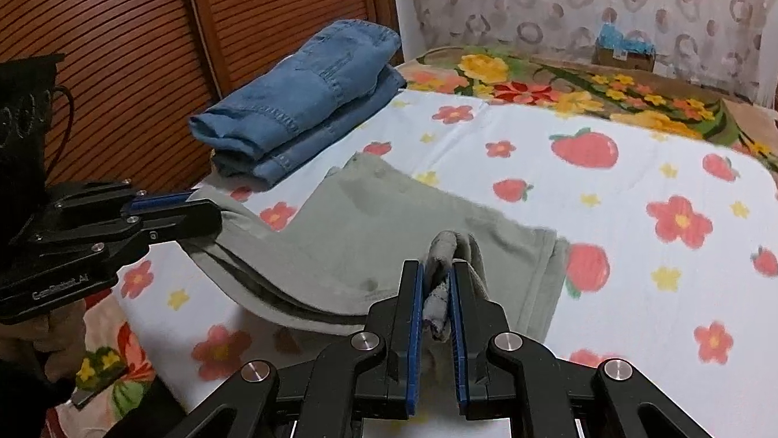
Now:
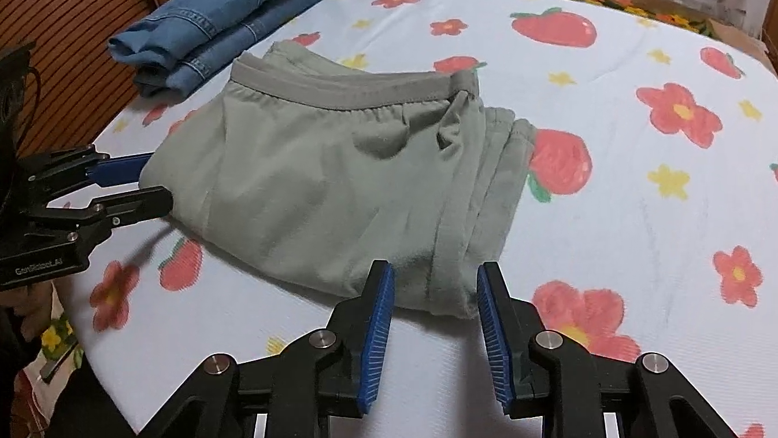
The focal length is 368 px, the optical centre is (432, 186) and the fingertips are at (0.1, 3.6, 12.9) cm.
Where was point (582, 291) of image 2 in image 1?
[600, 357]
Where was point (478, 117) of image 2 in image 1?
[533, 236]
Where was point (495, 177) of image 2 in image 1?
[542, 282]
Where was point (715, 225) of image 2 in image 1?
[698, 307]
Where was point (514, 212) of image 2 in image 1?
[555, 306]
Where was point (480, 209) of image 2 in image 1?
[533, 302]
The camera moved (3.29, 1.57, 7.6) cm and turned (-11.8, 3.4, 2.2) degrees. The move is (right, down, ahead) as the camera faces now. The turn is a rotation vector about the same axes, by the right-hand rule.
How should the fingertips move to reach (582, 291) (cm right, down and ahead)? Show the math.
Same point in image 1: (600, 357)
Lens distortion: too large to triangulate
Estimated depth ≈ 13.9 cm
Right of the camera ≈ 6.2 cm
Down from the camera ≈ 4.4 cm
Offset = (right, down, depth) - fingertips = (6.2, 4.4, 13.9) - (0.1, 3.6, 12.9) = (6.1, 0.8, 1.0) cm
Between the fingers? no
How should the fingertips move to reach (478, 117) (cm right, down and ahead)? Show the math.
Same point in image 1: (533, 236)
Lens distortion: too large to triangulate
Estimated depth ≈ 17.7 cm
Right of the camera = (x - centre x) × depth / focal length = (478 - 432) × 17.7 / 368 = 2.2 cm
Down from the camera = (y - centre y) × depth / focal length = (117 - 186) × 17.7 / 368 = -3.3 cm
Offset = (right, down, depth) - fingertips = (2.2, -3.3, 17.7) - (0.1, 3.6, 12.9) = (2.1, -6.9, 4.8) cm
Between the fingers? no
